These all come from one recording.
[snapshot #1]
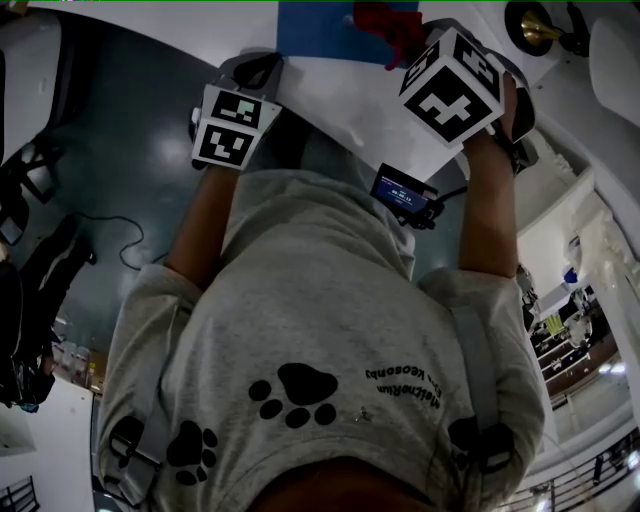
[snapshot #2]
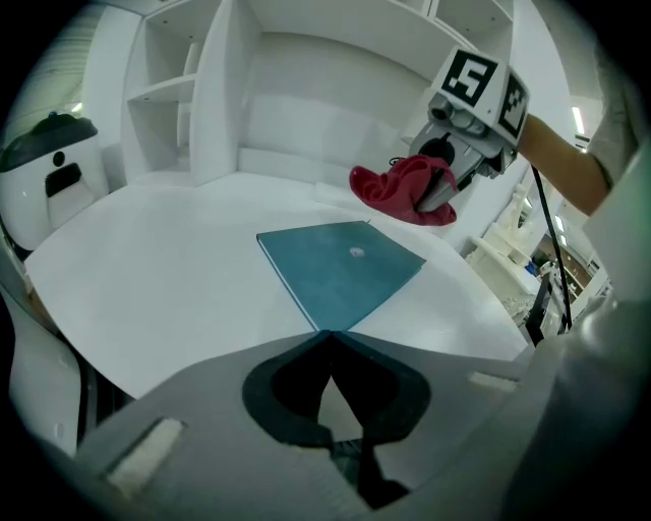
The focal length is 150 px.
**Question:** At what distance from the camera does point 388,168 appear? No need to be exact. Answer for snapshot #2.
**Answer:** 51 centimeters.

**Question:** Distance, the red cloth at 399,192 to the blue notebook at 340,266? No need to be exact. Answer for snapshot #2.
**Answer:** 10 centimeters.

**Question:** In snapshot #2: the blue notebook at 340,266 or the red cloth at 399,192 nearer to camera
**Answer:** The red cloth.

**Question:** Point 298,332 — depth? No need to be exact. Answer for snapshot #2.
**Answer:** 11 centimeters.

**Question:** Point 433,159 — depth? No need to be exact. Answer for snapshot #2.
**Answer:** 13 centimeters.

